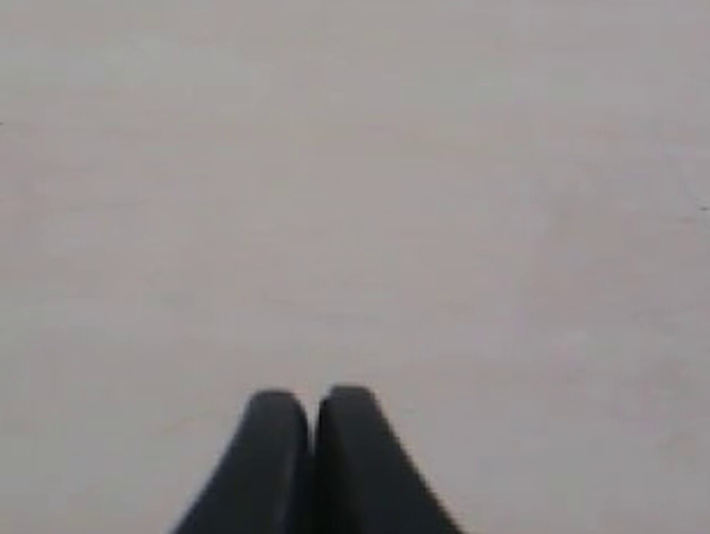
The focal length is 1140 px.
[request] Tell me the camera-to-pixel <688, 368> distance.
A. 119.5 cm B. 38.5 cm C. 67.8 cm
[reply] B.
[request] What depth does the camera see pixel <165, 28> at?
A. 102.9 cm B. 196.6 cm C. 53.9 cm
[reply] C.
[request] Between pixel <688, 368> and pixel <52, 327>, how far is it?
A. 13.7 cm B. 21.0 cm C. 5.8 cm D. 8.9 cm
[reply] B.
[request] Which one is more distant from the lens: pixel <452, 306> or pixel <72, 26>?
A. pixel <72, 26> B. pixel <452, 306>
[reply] A.
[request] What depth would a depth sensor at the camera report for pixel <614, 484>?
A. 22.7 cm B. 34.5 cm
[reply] B.
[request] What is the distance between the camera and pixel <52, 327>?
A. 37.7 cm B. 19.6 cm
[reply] A.
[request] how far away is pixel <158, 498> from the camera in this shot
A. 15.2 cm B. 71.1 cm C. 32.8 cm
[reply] C.
